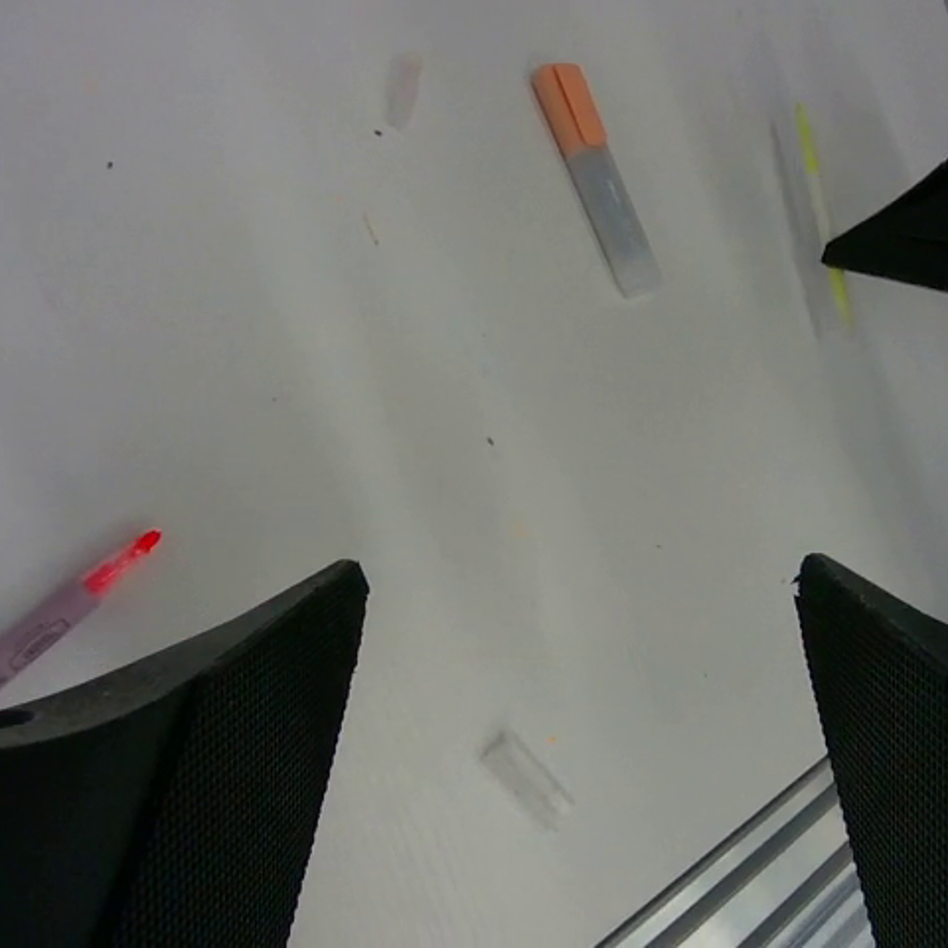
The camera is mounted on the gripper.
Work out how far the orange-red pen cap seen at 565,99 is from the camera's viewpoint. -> approximately 367 millimetres
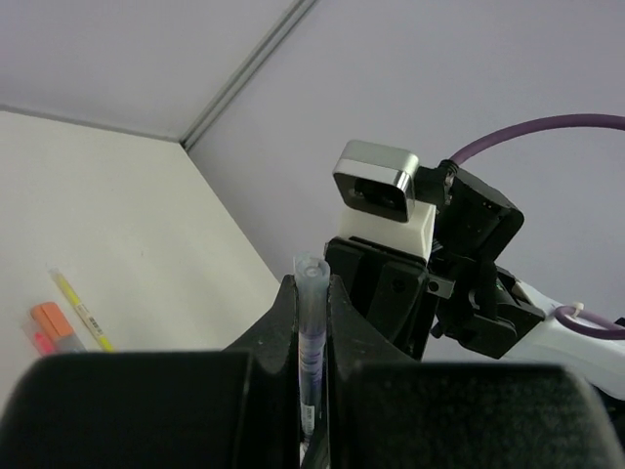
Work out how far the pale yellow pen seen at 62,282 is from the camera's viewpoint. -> approximately 449 millimetres
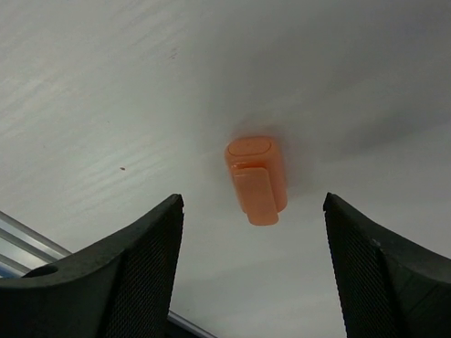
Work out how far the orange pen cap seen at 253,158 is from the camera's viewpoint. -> approximately 151 millimetres
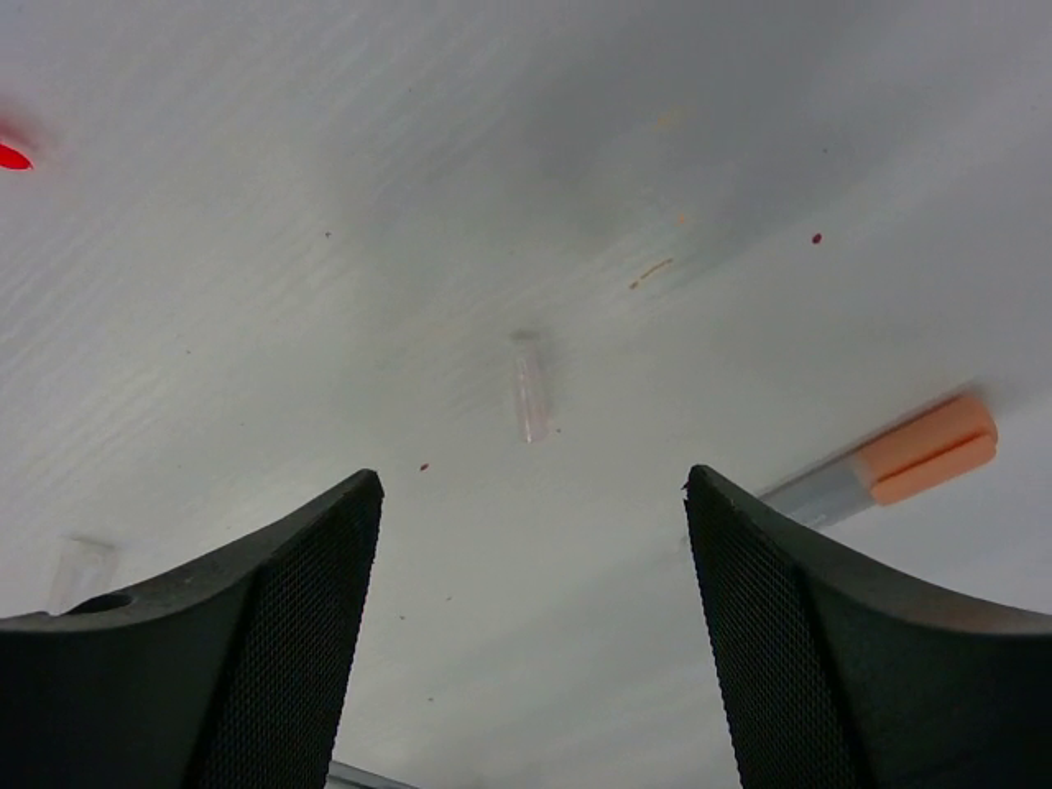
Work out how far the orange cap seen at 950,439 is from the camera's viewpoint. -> approximately 213 millimetres
